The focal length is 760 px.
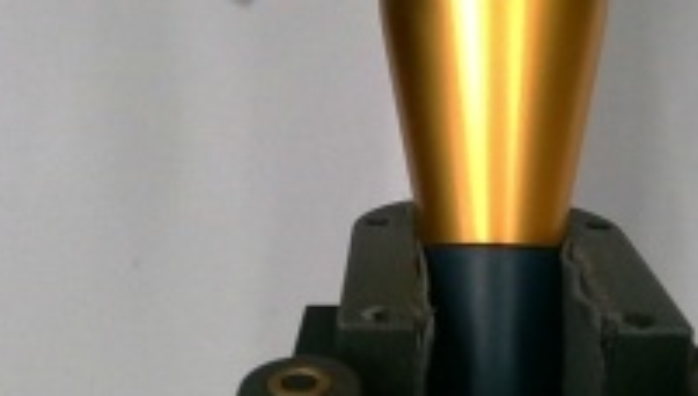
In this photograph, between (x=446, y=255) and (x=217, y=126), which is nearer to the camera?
(x=446, y=255)

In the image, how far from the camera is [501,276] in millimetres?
83

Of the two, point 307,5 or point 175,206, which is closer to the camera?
point 175,206

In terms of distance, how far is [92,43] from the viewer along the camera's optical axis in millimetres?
194

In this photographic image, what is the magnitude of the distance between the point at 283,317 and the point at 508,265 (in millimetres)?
86

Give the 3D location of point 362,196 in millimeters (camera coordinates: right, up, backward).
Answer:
(4, 0, -173)

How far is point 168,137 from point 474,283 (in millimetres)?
114

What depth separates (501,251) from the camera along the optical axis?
8.3 centimetres

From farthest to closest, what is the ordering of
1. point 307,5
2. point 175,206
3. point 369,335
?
1. point 307,5
2. point 175,206
3. point 369,335

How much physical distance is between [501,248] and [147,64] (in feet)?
0.43

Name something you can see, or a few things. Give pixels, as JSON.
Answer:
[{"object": "gold ferrule", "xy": [498, 53]}]

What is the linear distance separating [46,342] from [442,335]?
0.357 ft

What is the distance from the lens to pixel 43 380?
16.0 cm

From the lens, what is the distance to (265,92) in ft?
0.60

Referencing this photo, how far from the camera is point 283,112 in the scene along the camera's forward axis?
18.1 cm

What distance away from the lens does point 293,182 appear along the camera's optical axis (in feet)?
0.57

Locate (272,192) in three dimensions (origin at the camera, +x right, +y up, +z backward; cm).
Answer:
(-1.7, 0.1, -17.3)

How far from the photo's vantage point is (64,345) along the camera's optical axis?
162 mm
